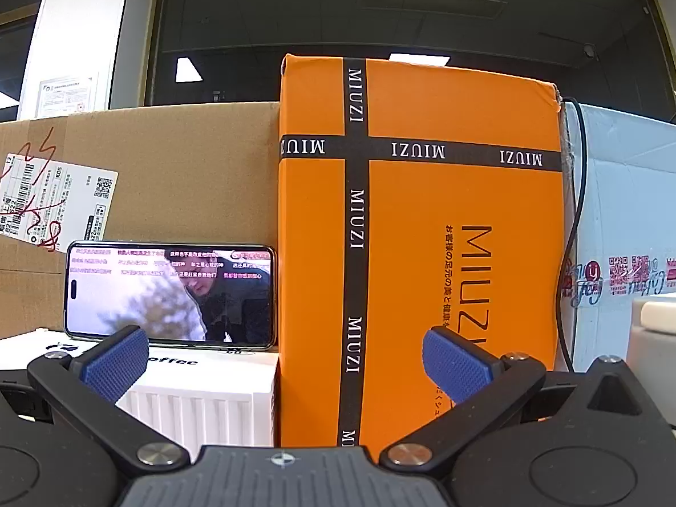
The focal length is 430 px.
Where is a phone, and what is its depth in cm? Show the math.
Pixel: (189, 294)
Opposite edges: (169, 343), (171, 243)
Apparent size = √((171 - 169)² + (343 - 243)²) = 100 px
Real size ≈ 7.3 cm
Distance = focal length · real size / apparent size = 430 · 7.3 / 100 = 31.4 cm
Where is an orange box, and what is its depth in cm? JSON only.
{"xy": [420, 181], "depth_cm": 26.1}
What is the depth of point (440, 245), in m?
0.261
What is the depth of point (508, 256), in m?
0.262
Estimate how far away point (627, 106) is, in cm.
223.7
